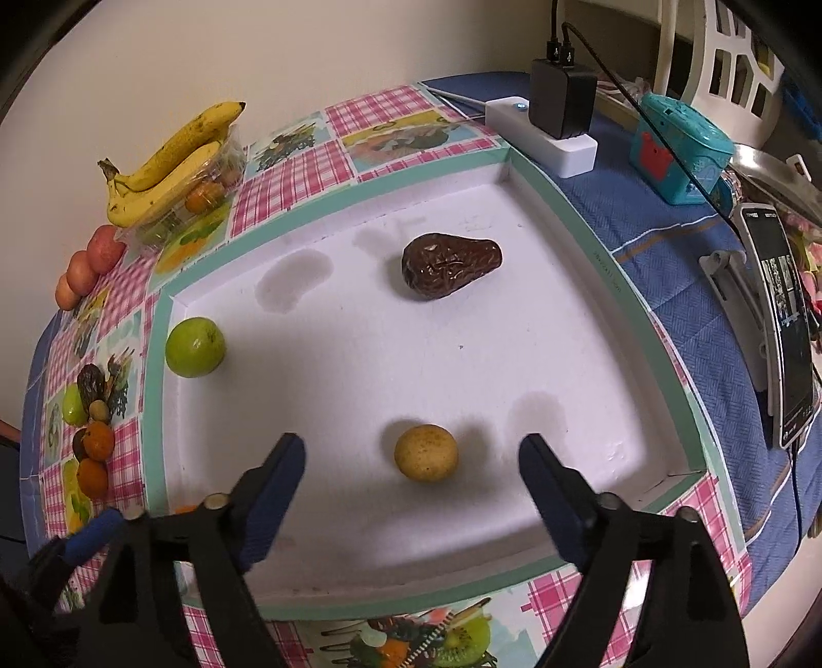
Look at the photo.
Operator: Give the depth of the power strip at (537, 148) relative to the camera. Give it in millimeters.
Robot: The range from the camera to the power strip at (537, 148) is 209mm.
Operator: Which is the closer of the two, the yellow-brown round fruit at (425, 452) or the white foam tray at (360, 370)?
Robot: Between the yellow-brown round fruit at (425, 452) and the white foam tray at (360, 370), the one more in the foreground is the yellow-brown round fruit.
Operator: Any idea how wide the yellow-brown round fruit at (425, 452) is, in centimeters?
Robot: Side to side, the width of the yellow-brown round fruit at (425, 452) is about 2.7cm.
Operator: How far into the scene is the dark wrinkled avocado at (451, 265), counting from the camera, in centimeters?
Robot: The dark wrinkled avocado at (451, 265) is at a depth of 14.8cm.
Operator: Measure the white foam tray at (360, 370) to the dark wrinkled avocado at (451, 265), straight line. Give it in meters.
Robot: The real-world distance between the white foam tray at (360, 370) and the dark wrinkled avocado at (451, 265) is approximately 0.071m.
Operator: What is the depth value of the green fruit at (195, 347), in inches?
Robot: From the viewpoint of this photo, the green fruit at (195, 347) is 6.2in away.
